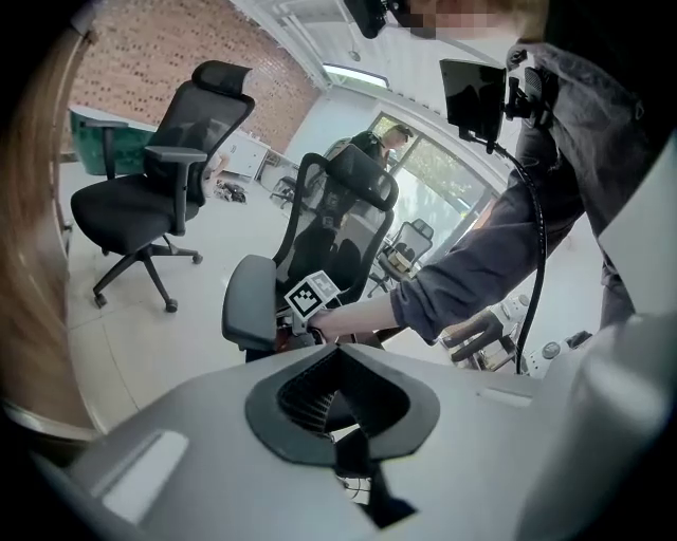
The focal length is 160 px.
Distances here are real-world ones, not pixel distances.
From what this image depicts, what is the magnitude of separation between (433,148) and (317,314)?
3.65m

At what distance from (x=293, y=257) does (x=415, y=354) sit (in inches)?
67.63

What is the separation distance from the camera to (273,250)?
1515mm

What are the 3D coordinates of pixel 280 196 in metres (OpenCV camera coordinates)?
(-1.056, -1.320, 2.720)

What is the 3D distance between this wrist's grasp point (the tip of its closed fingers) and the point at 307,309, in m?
0.20

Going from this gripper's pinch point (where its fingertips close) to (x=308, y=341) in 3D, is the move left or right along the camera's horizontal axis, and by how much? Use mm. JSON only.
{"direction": "left", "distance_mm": 72}

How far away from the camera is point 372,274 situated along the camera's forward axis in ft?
7.76

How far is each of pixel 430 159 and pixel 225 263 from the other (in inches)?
141.01

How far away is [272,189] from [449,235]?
3540 millimetres

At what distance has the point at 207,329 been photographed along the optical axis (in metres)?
0.64

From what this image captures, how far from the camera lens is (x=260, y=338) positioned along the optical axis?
189 mm

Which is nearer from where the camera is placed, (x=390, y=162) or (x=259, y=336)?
(x=259, y=336)

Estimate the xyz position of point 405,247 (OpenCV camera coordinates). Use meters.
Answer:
(0.964, -0.276, 2.162)

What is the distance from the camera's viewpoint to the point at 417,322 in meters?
0.26

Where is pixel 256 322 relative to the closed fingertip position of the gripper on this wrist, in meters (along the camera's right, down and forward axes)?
(-0.122, 0.025, 0.093)

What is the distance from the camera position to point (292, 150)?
9.930 feet

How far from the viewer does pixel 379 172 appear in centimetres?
64.8

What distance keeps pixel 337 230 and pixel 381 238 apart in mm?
251

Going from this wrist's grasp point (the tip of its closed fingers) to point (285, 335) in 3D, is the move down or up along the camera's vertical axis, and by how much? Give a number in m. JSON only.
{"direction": "down", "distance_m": 0.109}

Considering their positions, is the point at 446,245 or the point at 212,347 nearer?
the point at 212,347

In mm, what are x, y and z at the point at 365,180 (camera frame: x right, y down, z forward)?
(120, -379, 638)

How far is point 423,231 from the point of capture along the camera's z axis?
2.05m

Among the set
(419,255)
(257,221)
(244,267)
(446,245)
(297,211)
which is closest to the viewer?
(244,267)

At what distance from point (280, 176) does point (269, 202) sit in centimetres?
72.3

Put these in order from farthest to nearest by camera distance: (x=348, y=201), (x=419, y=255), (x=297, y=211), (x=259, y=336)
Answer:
(x=419, y=255) → (x=348, y=201) → (x=297, y=211) → (x=259, y=336)

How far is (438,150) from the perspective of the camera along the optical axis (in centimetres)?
234.0

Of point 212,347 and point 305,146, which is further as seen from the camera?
point 305,146
